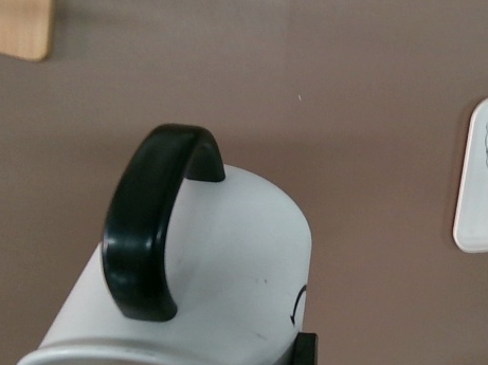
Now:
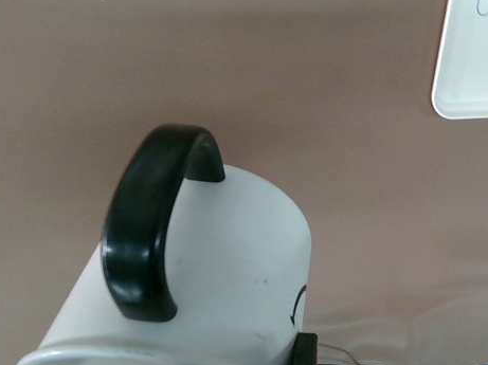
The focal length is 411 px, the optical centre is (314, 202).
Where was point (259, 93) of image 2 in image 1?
hidden
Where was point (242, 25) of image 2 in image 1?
[300, 177]
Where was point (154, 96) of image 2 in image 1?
hidden
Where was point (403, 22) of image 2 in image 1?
[429, 174]
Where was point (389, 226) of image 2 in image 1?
[415, 353]
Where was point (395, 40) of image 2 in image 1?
[423, 188]
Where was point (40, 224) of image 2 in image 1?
hidden
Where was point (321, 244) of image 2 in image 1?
out of view
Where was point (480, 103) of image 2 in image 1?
out of view
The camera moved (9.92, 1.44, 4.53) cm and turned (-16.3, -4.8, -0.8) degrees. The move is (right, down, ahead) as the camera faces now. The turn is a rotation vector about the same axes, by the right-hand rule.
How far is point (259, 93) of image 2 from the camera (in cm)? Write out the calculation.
Match in image 1: hidden, so can't triangulate
Depth by eye ~ 46.9 cm
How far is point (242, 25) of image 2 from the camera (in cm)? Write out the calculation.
Match in image 1: (300, 177)
Lens distortion: small
Without the rotation = (300, 177) rotated by (16.3, 4.8, 0.8) degrees = (336, 54)
Parallax in x = 336 - 242 = 94 px
Pixels from centre = 336 - 314 = 22 px
Depth = (focal length * move right - pixels from centre * move ahead) / parallax = (411 * 9.92 - 22 * 4.53) / 94 = (4077.12 - 99.66) / 94 = 3977.46 / 94 = 42.3 cm
